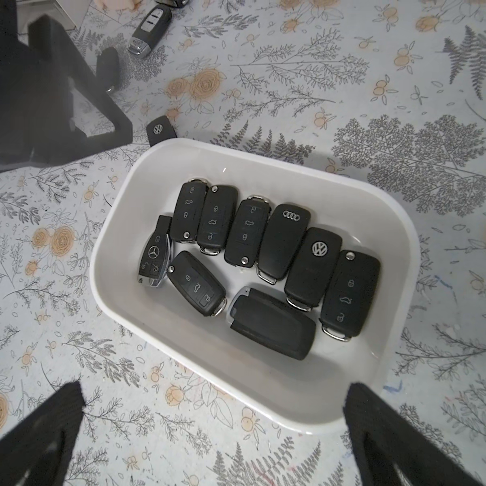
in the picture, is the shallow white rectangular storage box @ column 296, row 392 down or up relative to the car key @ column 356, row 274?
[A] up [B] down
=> B
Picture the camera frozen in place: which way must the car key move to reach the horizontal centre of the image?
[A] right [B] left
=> B
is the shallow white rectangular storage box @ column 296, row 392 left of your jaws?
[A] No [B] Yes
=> A
